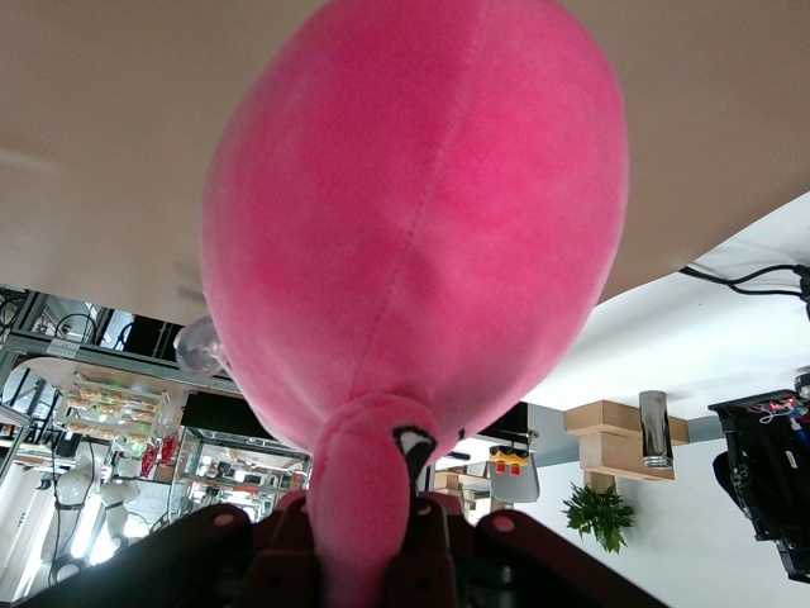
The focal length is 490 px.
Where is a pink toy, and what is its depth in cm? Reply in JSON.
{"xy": [418, 190], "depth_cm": 12.3}
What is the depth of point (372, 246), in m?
0.124
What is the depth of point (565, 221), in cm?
13.7
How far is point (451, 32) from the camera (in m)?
0.126
